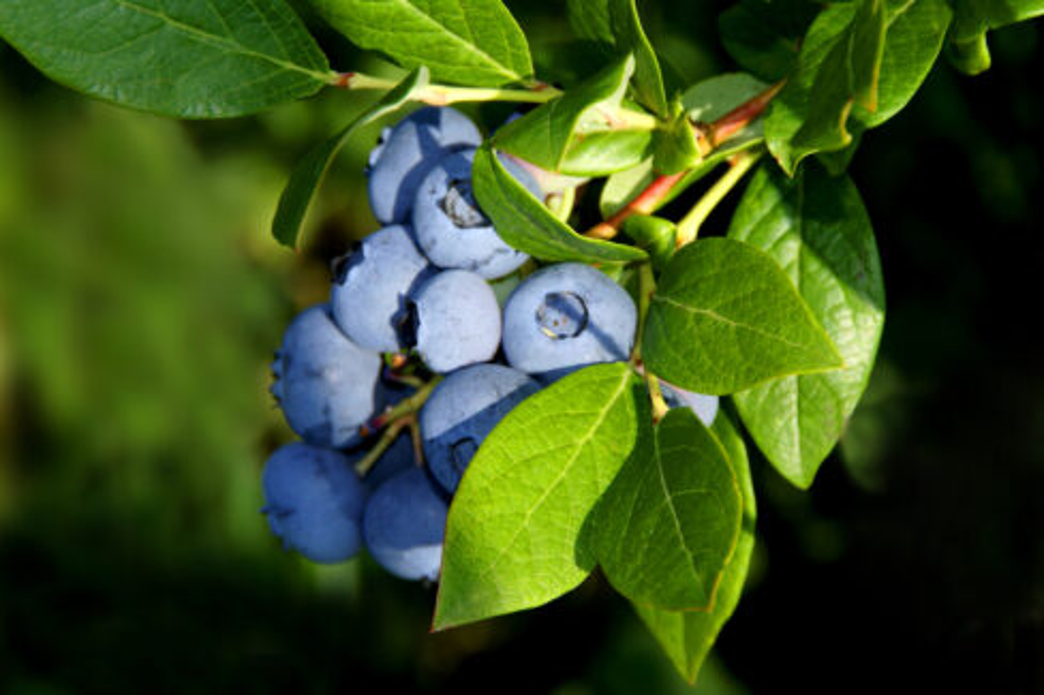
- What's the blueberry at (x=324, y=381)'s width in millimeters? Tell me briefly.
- Close to 17 mm.
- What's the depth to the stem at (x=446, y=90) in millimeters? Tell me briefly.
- Roughly 164 mm from the viewpoint.
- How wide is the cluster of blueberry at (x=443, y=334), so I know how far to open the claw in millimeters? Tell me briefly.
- roughly 47 mm
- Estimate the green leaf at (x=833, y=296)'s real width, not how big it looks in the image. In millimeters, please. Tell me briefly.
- roughly 20 mm
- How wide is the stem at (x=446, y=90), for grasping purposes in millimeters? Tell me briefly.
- Something like 2 mm.
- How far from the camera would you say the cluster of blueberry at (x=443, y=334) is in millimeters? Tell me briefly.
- Around 157 mm.
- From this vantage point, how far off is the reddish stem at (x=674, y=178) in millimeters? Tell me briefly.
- Approximately 168 mm.
